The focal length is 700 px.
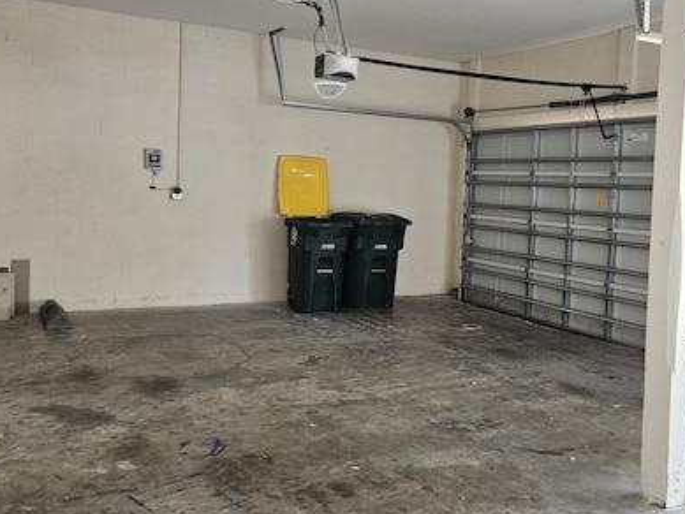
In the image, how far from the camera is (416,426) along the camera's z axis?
3.91m

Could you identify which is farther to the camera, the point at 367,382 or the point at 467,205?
the point at 467,205

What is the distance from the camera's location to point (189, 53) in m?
7.14

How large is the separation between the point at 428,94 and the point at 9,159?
4.51m

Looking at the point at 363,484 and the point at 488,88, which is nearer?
the point at 363,484

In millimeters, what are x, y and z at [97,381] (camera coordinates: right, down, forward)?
(-1557, 791, 4673)

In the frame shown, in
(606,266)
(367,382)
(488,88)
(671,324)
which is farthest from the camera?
(488,88)

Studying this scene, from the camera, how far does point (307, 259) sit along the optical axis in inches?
280

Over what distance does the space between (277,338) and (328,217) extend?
6.14 ft

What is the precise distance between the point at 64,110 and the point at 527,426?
202 inches

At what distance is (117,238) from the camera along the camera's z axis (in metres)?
7.01

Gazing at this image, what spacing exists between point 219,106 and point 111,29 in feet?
4.01

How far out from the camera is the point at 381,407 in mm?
4238

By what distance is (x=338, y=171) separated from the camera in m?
7.94

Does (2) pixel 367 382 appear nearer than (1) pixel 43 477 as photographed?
No

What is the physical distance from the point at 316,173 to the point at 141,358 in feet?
10.5

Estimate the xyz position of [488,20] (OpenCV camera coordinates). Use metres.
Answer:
(1.33, -2.15, 6.20)

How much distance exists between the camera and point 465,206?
8.36 meters

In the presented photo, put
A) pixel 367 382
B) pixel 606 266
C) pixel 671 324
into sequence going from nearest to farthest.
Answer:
pixel 671 324, pixel 367 382, pixel 606 266

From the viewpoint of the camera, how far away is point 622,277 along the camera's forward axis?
6.24 metres

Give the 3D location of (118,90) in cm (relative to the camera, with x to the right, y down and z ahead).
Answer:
(-214, -161, 691)

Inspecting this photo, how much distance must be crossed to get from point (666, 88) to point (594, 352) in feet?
11.3

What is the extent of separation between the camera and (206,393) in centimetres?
446
